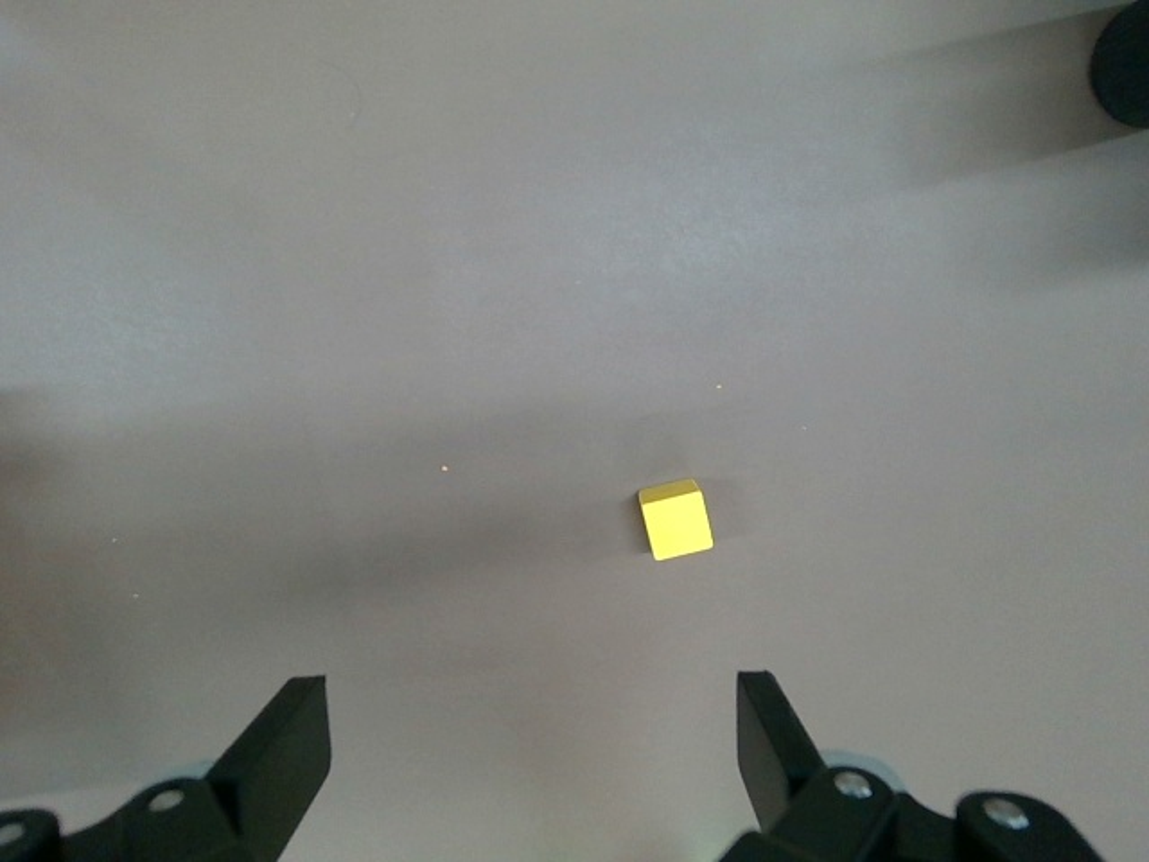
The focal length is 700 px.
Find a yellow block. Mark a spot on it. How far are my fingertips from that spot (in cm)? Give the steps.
Where the fingertips would meet: pixel (533, 686), depth ≈ 16.4 cm
Yellow block: pixel (675, 519), depth ≈ 55.7 cm
Ahead = object depth − fingertip depth = 55.7 − 16.4 = 39.3 cm
Right of the fingertips ≈ 8.8 cm
Down from the fingertips ≈ 0.9 cm
Distance = √(ahead² + right² + down²) = √(39.3² + 8.8² + 0.9²) = 40.3 cm
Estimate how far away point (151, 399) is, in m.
0.600
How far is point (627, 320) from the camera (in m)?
0.577
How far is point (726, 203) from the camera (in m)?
0.559
